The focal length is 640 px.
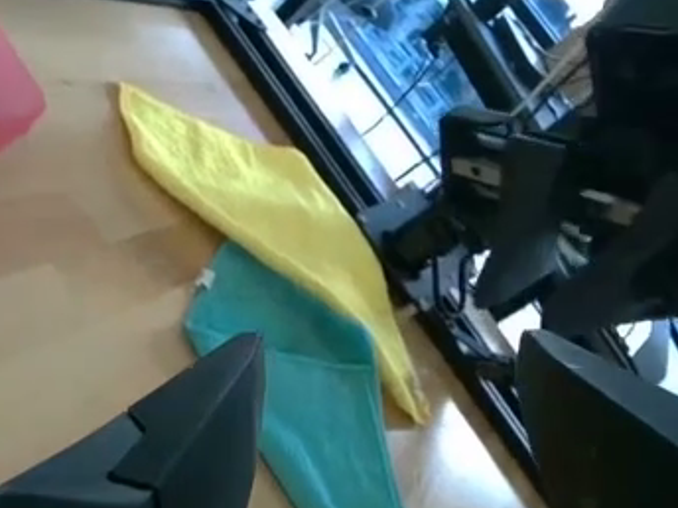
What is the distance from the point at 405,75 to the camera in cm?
326.0

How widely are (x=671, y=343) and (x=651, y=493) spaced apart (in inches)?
47.66

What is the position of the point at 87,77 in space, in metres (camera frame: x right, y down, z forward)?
(-0.210, -0.147, 0.525)

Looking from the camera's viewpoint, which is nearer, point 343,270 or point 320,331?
point 320,331

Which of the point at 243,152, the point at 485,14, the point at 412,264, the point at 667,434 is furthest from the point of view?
the point at 485,14

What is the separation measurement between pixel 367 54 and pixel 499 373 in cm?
284.5

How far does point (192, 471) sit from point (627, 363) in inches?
36.97

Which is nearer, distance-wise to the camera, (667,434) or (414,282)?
(667,434)

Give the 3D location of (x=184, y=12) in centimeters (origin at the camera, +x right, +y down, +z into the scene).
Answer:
(-17.3, -27.0, 70.8)

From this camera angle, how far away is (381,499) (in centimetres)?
48.5

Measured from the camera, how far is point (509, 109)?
1.071 meters

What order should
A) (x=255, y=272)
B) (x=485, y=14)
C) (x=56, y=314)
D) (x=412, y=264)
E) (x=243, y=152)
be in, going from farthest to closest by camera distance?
(x=485, y=14) → (x=412, y=264) → (x=243, y=152) → (x=255, y=272) → (x=56, y=314)

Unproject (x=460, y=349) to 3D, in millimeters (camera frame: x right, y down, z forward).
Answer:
(130, 103, 693)

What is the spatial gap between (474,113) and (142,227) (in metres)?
0.271

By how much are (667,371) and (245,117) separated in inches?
31.92

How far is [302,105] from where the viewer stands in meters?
0.763

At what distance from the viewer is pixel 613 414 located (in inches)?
3.00

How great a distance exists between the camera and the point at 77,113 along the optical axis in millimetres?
493

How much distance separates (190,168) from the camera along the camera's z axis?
0.550 meters

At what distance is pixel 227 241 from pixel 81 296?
15.4 cm

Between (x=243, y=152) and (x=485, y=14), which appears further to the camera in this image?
(x=485, y=14)

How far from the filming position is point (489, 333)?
2.528 feet

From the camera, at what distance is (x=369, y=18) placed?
295.5 centimetres
